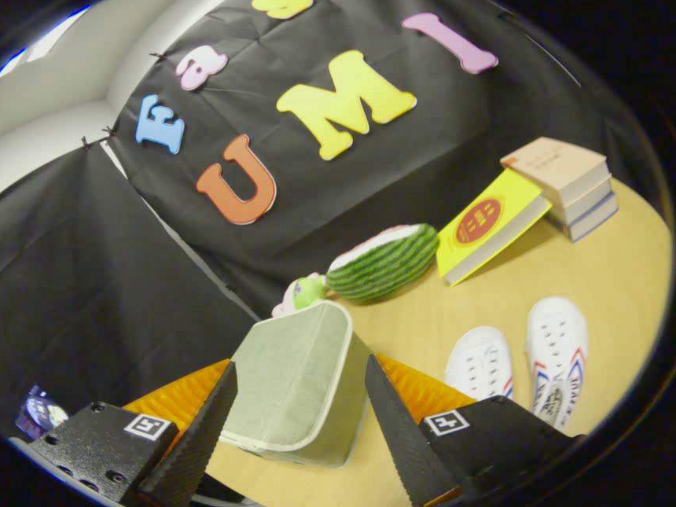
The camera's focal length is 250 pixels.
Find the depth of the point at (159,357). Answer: approx. 73.6 centimetres
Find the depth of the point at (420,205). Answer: approx. 73.7 centimetres
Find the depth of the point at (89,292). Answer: approx. 60.9 centimetres
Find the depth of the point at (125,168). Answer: approx. 86.7 centimetres
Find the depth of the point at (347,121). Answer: approx. 65.2 centimetres
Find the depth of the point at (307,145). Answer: approx. 70.8 centimetres
